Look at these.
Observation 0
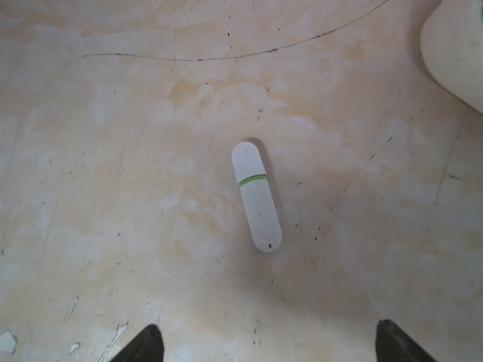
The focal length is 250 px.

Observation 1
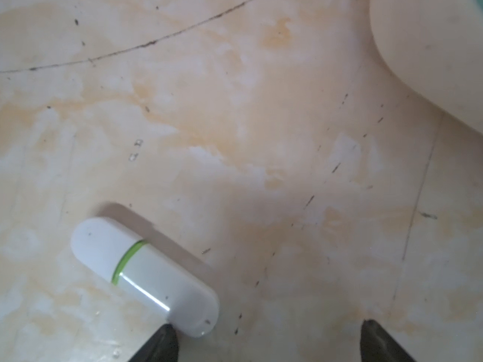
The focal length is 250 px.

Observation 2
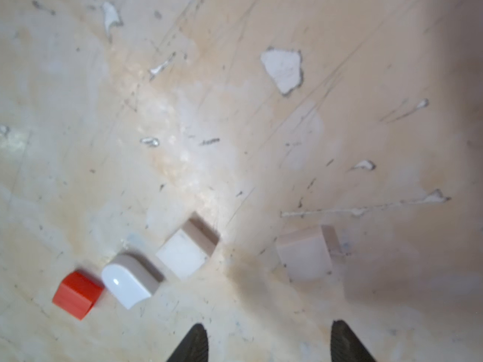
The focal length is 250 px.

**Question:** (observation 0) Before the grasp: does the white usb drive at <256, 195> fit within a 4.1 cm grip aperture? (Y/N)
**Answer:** Y

